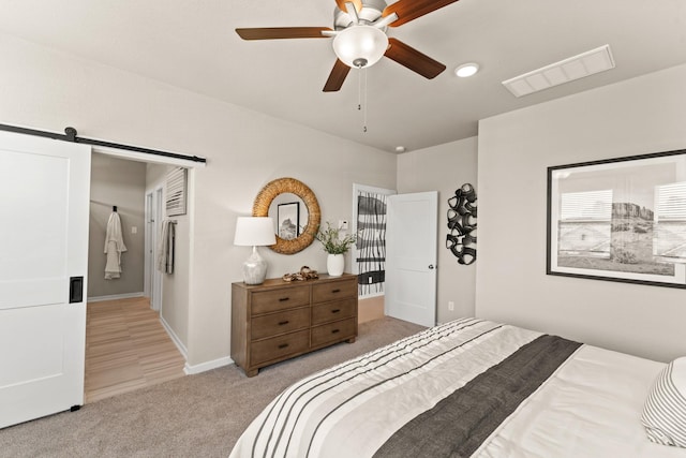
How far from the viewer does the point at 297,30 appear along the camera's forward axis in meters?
1.47

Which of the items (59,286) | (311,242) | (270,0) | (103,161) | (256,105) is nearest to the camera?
(270,0)

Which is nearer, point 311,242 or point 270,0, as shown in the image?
point 270,0

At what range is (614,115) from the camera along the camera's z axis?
252 centimetres

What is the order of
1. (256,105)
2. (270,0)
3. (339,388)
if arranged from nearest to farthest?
(339,388) → (270,0) → (256,105)

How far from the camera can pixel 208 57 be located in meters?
2.28

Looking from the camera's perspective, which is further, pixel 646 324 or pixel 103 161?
pixel 103 161

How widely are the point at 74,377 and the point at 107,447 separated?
721 millimetres

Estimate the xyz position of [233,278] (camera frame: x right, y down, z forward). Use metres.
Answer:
(-1.15, 0.52, 3.13)

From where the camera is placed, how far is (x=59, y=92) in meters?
2.26

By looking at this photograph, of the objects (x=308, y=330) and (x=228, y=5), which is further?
(x=308, y=330)

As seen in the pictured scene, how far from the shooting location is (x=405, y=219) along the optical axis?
183 inches

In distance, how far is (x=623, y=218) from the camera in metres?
2.44

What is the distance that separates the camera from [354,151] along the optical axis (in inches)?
170

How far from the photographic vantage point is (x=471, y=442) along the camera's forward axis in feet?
3.42

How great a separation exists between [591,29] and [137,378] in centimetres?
447

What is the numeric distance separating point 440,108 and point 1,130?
3.55 metres

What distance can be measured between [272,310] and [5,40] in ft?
9.27

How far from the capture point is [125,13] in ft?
6.04

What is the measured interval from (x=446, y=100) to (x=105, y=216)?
245 inches

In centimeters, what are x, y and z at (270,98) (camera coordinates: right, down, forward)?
(-71, -129, 294)

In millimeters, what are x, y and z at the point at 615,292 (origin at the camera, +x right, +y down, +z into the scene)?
(2267, 526, 2482)

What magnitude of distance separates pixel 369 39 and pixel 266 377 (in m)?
2.83
